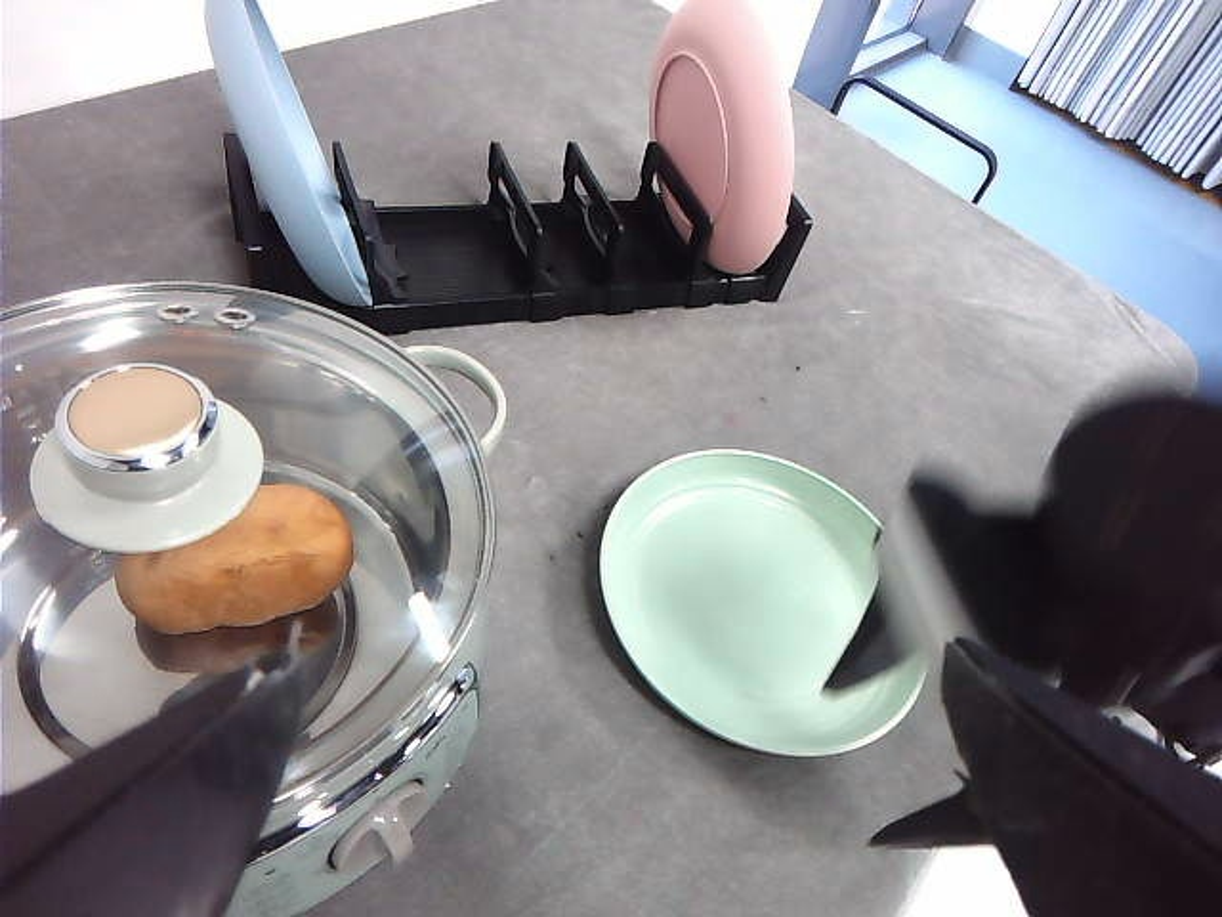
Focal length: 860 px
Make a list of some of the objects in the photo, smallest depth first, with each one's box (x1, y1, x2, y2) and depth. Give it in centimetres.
- pot with glass lid: [0, 283, 506, 913], 27.9 cm
- bread roll: [115, 485, 353, 634], 37.1 cm
- light blue plate: [204, 0, 372, 306], 46.9 cm
- light green plate: [600, 451, 926, 757], 53.2 cm
- pink plate: [651, 0, 794, 273], 58.0 cm
- black dish rack: [223, 134, 811, 334], 67.3 cm

